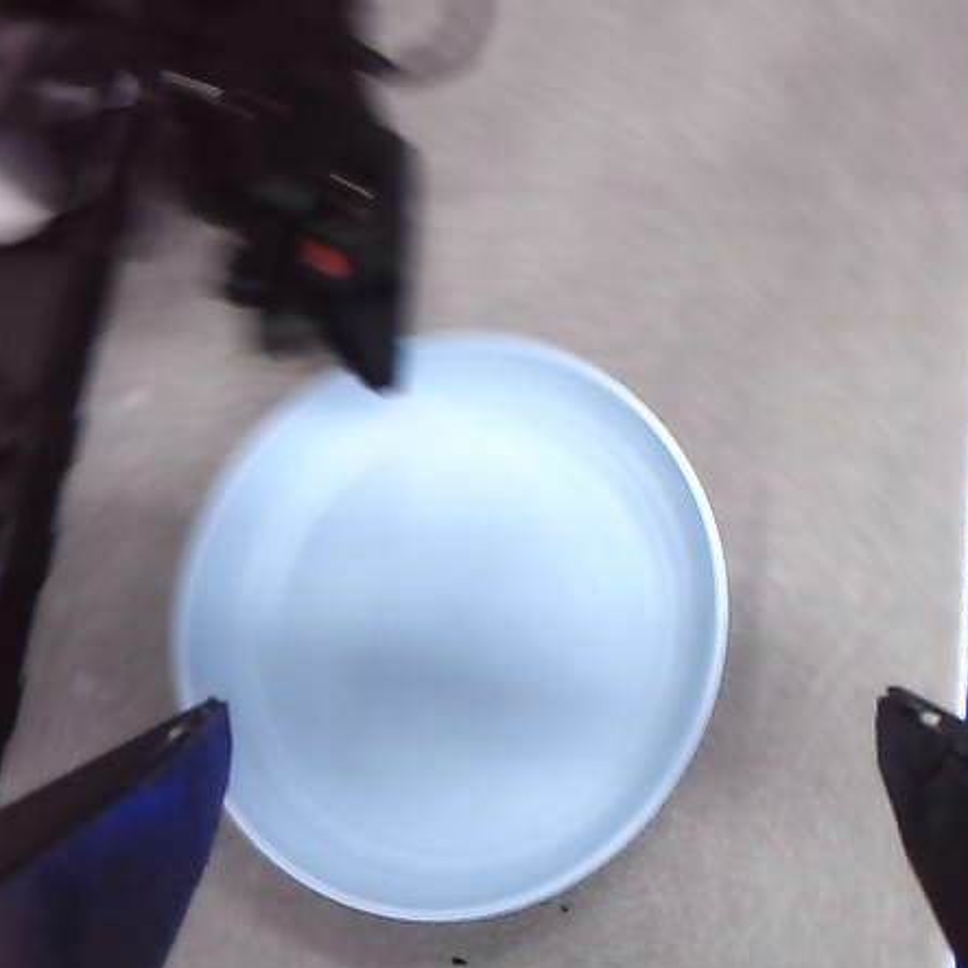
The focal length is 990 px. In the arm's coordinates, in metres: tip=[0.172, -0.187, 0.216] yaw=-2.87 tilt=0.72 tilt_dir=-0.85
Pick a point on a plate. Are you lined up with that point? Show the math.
Plate: at (455, 595)
Spot straight below the gripper: (789, 772)
Error right in the image: about -0.115 m
Error up in the image: about 0.065 m
Image right, in the arm's axes = (cos(yaw), sin(yaw)) = (cos(-2.87), sin(-2.87)) = (-0.963, -0.268)
Image up, in the arm's axes = (-sin(yaw), cos(yaw)) = (0.268, -0.963)
Move = error right * image right + error up * image up = -0.115 * (-0.963, -0.268) + 0.065 * (0.268, -0.963) = (0.128, -0.032) m
Target = tip + move = (0.172, -0.187) + (0.128, -0.032) = (0.300, -0.219) m
Distance to move = sqrt(0.128^2 + (-0.032)^2) = 0.132 m
Lined up (within 0.02 m)? 0.132 >= 0.02, so no
